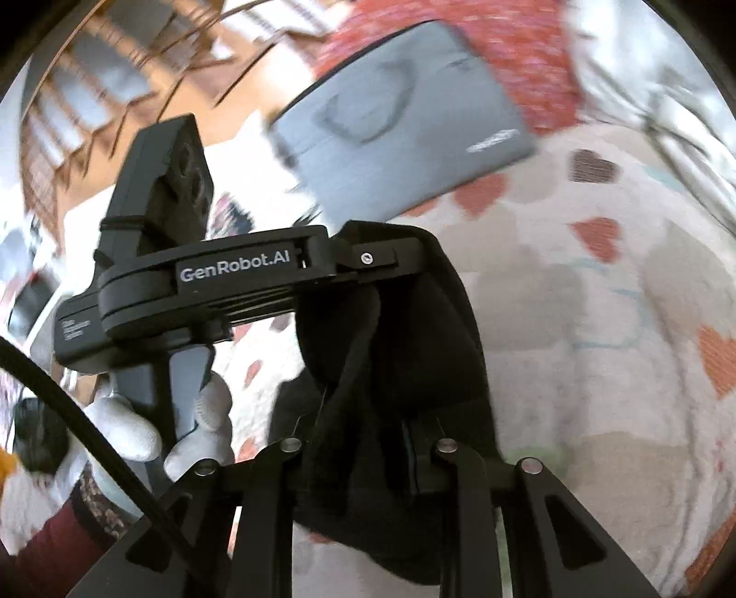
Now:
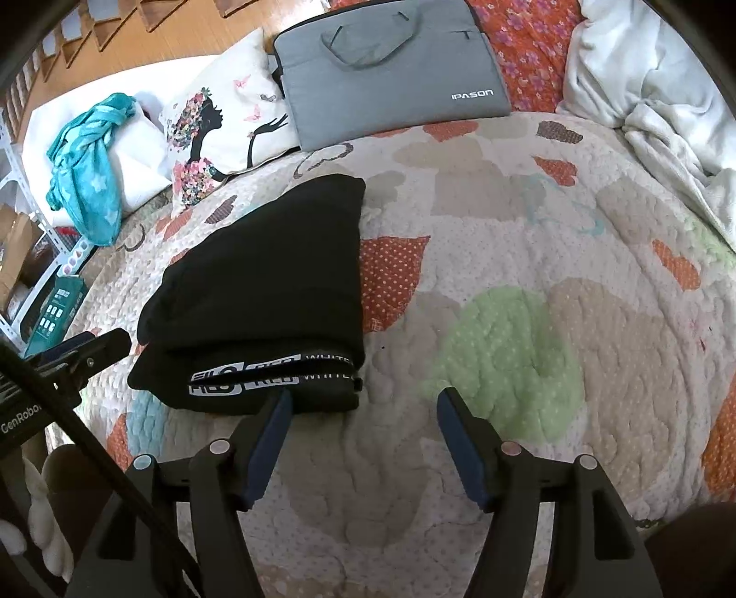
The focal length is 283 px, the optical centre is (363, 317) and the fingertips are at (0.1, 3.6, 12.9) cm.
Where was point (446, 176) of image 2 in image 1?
[486, 284]
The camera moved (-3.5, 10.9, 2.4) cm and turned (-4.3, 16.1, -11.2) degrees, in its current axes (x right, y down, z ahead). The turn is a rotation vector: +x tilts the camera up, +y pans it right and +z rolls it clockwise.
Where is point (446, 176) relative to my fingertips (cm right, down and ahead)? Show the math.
Same point in image 1: (486, 284)
Lens distortion: too large to triangulate
Depth ~ 26.0 cm
Right of the camera ~ 8.6 cm
Down from the camera ~ -14.6 cm
Offset = (right, down, depth) - fingertips = (8.6, -14.6, 26.0) - (0.1, 3.6, 12.9) = (8.5, -18.2, 13.1) cm
Between the fingers? no
